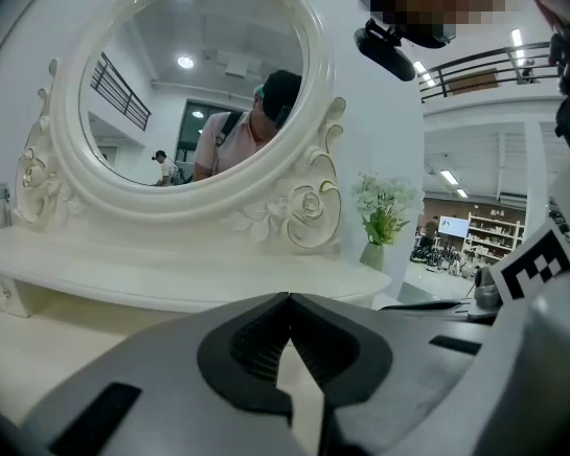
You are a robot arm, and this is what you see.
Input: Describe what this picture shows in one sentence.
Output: A grey and black gripper is in front of a cream dressing table with an ornate oval mirror reflecting people, with a vase of white flowers beside it and a large room with shelves in the background.
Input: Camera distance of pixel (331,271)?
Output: 243 millimetres.
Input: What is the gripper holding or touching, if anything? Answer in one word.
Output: Nothing
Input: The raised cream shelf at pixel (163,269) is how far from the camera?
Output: 168 millimetres.
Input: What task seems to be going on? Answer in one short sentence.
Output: Someone seems to be using a gripper at a cream dressing table, but the exact task isn't clear.
